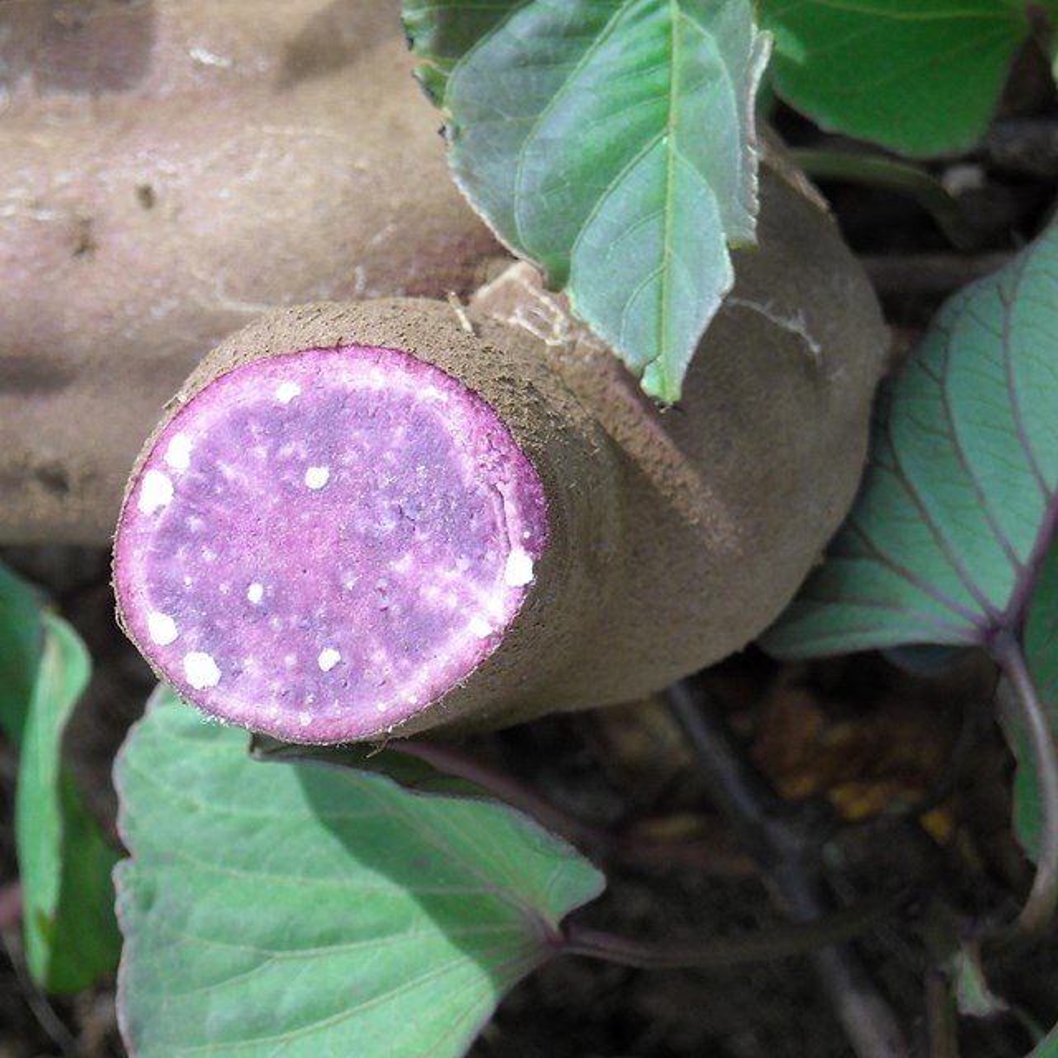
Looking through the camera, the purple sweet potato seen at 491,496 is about 28 cm away.
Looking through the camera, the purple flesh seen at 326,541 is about 28 cm away.
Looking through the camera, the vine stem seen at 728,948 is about 38 cm away.
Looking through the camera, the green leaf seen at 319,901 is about 36 cm away.
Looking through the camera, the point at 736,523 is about 34 cm away.
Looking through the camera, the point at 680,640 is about 34 cm away.
